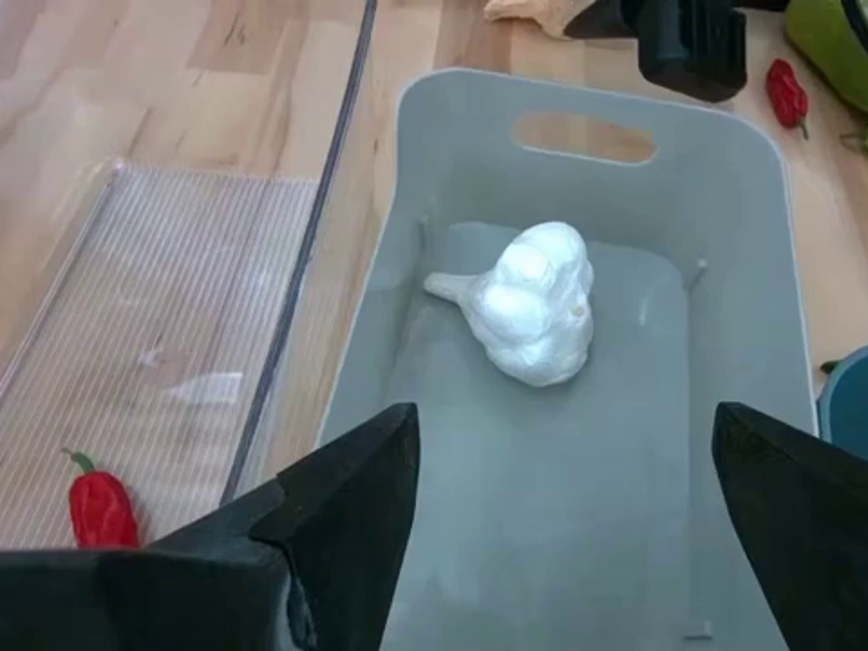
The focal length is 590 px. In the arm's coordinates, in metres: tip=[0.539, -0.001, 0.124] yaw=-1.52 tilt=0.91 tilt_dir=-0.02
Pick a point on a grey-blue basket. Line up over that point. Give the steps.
Grey-blue basket: at (745, 254)
Spot straight below the gripper: (513, 559)
Offset right in the picture ≈ 0.079 m
Offset up in the picture ≈ 0.094 m
Picture right, in the arm's axes = (cos(yaw), sin(yaw)) = (cos(-1.52), sin(-1.52)) = (0.051, -0.999)
Picture up, in the arm's axes = (-sin(yaw), cos(yaw)) = (0.999, 0.051)
Move = offset right * picture right + offset up * picture up = 0.079 * (0.051, -0.999) + 0.094 * (0.999, 0.051) = (0.098, -0.074) m
Goal = tip + move = (0.539, -0.001) + (0.098, -0.074) = (0.637, -0.075) m
Distance to move = sqrt(0.098^2 + (-0.074)^2) = 0.123 m
Already lined up (within 0.02 m)? 0.123 >= 0.02, so no
